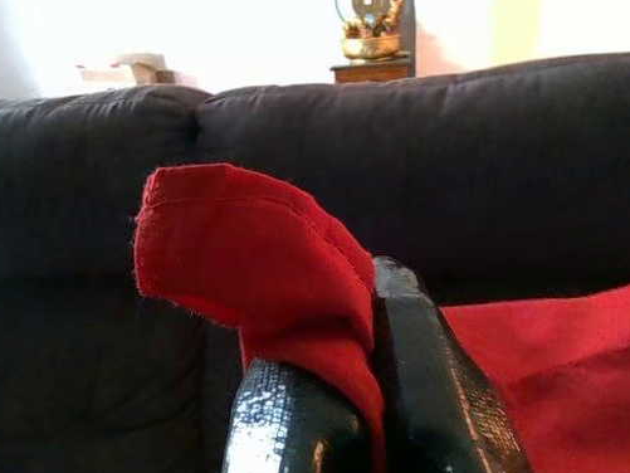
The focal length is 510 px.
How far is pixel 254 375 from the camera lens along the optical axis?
62mm

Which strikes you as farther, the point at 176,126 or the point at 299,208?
the point at 176,126

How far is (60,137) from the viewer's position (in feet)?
1.80

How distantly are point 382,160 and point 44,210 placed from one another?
36.8 cm

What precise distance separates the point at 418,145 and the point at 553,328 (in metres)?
0.38

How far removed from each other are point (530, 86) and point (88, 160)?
1.445 ft

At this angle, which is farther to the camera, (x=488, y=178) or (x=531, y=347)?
(x=488, y=178)

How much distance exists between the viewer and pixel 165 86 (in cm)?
57.6

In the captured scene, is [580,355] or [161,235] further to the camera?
[580,355]

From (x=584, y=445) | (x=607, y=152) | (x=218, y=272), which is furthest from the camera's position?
(x=607, y=152)

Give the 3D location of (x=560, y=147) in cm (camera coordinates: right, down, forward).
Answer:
(21.1, -7.6, 44.4)

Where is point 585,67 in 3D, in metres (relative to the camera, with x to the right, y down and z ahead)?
(0.232, -0.145, 0.443)

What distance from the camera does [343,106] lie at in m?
0.49

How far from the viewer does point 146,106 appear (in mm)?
548

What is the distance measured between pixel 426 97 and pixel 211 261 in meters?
0.44

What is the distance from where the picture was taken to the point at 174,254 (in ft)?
0.21

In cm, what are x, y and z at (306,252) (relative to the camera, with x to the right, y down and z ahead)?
(-0.1, 0.2, 6.5)

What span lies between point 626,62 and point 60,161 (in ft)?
1.81

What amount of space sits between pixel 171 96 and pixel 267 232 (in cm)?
54.1

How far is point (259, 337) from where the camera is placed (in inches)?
2.56

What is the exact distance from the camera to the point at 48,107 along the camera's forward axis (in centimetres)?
57.0

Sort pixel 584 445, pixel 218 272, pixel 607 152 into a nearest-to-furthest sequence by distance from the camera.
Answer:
pixel 218 272 < pixel 584 445 < pixel 607 152

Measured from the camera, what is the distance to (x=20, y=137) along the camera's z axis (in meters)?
0.56
